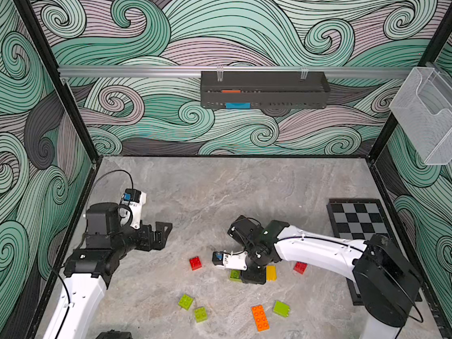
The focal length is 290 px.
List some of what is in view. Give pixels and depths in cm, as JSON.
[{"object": "green sloped lego brick", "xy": [280, 308], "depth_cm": 83.5}, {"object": "red lego brick", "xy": [195, 263], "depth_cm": 91.1}, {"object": "orange flat lego plate", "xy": [261, 321], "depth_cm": 81.2}]
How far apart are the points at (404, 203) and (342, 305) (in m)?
0.485
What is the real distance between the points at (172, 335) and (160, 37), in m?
0.874
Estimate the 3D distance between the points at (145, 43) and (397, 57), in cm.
80.8
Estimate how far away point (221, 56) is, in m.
0.951
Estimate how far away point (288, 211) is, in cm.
106.5
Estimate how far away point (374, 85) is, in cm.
102.7
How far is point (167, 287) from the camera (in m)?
0.883
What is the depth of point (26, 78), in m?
0.850
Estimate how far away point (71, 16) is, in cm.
85.8
